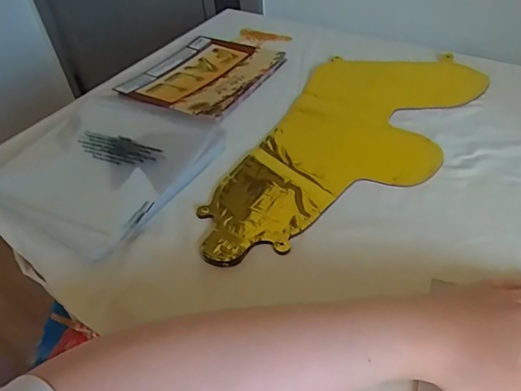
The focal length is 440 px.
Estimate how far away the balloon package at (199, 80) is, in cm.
64.7
